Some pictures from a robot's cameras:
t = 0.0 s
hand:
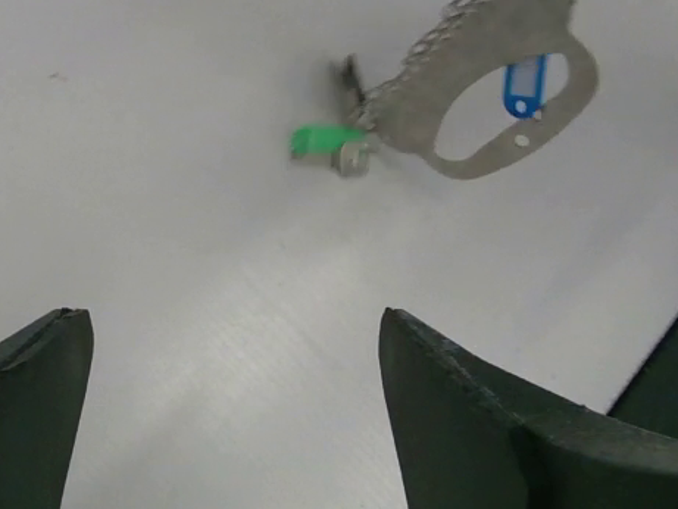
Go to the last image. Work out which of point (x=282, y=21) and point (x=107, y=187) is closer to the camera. point (x=107, y=187)
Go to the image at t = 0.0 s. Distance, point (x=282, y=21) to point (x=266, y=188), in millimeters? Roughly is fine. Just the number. 129
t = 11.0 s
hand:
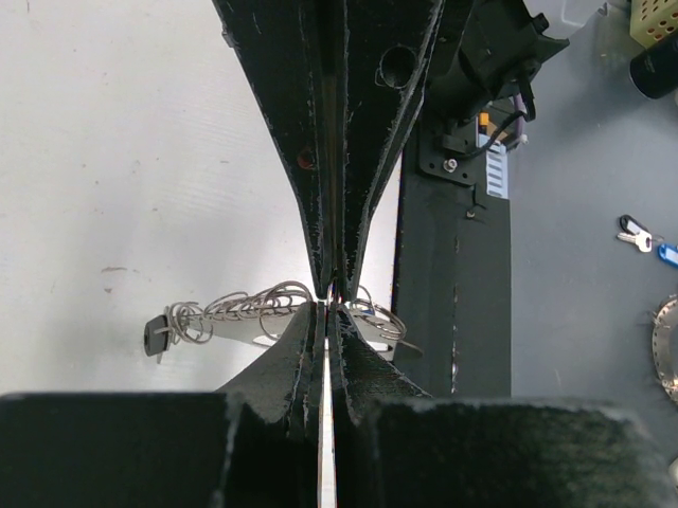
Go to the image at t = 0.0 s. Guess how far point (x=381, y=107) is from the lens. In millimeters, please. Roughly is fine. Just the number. 408
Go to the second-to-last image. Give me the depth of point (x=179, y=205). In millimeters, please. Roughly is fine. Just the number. 398
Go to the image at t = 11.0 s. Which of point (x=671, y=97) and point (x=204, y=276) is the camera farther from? point (x=671, y=97)
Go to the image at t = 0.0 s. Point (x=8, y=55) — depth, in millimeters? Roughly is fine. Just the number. 386
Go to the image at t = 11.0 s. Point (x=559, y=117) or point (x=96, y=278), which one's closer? point (x=96, y=278)
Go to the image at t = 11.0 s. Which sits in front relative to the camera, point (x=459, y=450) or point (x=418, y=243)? point (x=459, y=450)
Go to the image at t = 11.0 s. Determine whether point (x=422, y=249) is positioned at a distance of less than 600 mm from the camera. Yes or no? Yes.
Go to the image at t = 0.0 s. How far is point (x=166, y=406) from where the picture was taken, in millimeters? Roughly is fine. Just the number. 366
